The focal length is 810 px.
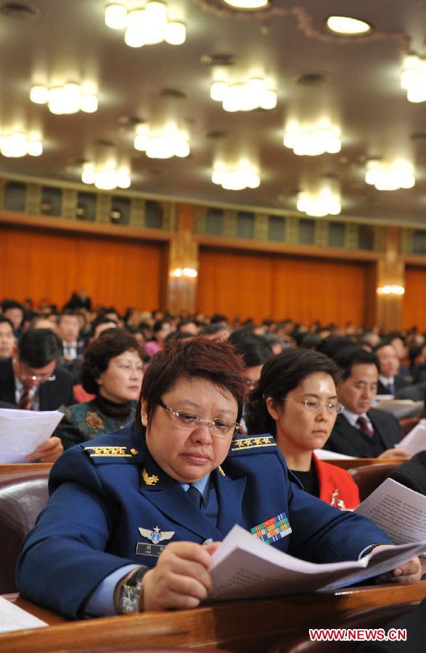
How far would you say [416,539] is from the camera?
2.21 m

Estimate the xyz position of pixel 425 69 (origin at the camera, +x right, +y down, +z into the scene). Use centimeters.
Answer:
(237, -286, 902)

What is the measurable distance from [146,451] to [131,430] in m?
0.11

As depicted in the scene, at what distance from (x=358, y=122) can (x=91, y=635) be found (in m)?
11.2

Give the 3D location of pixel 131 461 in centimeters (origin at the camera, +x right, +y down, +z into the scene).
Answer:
(-19, 32, 189)

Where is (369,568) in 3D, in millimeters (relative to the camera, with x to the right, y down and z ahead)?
(325, 503, 1680)

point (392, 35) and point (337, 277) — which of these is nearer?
point (392, 35)

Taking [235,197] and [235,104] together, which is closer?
[235,104]

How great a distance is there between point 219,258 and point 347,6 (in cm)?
1303

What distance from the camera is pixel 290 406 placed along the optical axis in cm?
303

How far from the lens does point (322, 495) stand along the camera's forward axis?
9.57 ft

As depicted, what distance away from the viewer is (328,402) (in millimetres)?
3029

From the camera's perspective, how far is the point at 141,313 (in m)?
18.8

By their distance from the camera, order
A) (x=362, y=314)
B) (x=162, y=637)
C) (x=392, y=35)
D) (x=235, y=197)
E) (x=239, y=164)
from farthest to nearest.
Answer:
(x=362, y=314)
(x=235, y=197)
(x=239, y=164)
(x=392, y=35)
(x=162, y=637)

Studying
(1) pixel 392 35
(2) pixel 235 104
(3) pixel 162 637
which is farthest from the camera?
(2) pixel 235 104

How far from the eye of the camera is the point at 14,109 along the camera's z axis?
11.8 metres

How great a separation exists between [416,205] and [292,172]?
429 cm

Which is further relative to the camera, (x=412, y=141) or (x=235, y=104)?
(x=412, y=141)

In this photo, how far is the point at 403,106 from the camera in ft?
35.6

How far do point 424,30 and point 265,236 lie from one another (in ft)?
39.1

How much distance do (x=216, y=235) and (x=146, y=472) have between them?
17623 millimetres

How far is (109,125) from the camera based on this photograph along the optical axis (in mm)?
12422

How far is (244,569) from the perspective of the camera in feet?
4.55
